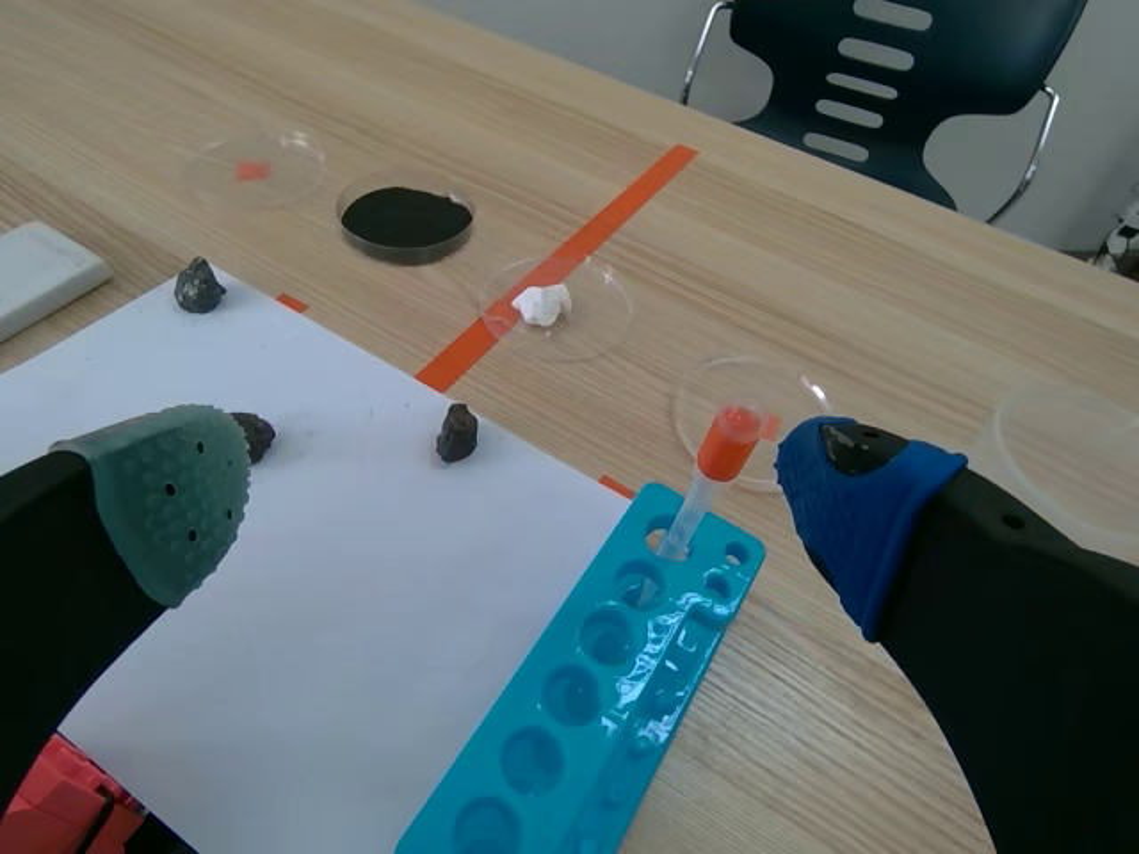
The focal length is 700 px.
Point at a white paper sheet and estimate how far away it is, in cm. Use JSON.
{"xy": [290, 712], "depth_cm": 26.4}
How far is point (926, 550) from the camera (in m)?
0.087
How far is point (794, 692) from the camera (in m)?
0.290
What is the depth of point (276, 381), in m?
0.363
